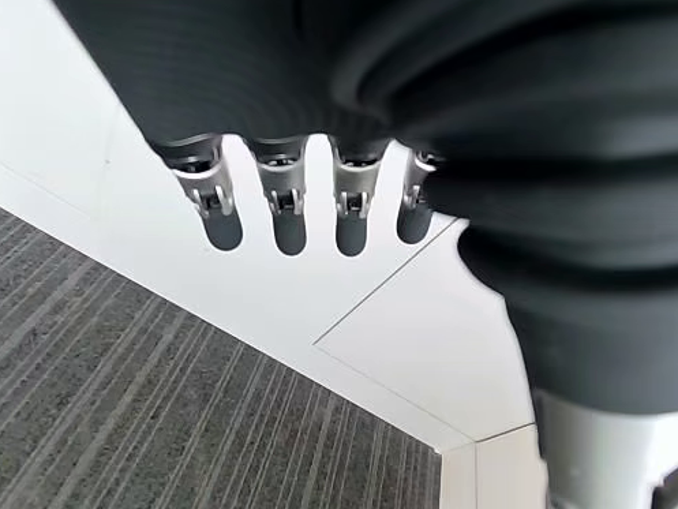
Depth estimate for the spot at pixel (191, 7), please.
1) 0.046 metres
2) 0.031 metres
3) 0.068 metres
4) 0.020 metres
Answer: 3
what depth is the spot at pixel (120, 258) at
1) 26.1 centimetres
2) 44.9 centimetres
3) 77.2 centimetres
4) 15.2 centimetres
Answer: 3
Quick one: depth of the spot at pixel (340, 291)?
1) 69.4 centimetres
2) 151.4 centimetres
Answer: 1
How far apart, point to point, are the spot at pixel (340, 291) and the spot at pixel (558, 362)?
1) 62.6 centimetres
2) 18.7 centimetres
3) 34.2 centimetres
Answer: 1
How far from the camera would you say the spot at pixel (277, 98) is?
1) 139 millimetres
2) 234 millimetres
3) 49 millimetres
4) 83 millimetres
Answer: 4
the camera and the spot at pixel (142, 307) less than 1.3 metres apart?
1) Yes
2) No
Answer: 1
